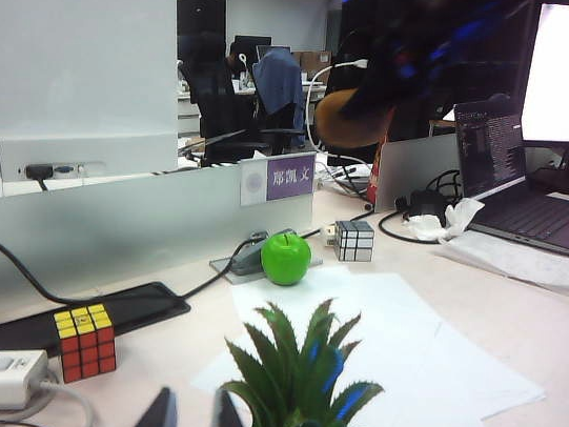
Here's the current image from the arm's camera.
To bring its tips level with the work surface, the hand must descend 29.1cm.
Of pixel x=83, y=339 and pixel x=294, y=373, pixel x=83, y=339 is lower.
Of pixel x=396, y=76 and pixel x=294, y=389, pixel x=396, y=76 is higher.
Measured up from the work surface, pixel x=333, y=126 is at 28.5cm.
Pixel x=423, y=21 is 37.8cm above the work surface.
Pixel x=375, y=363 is 0.0cm above the work surface.
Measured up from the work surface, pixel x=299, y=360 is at 20.0cm.
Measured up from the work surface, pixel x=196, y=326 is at 0.0cm.
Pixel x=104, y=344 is 3.8cm above the work surface.
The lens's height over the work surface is 35.6cm.
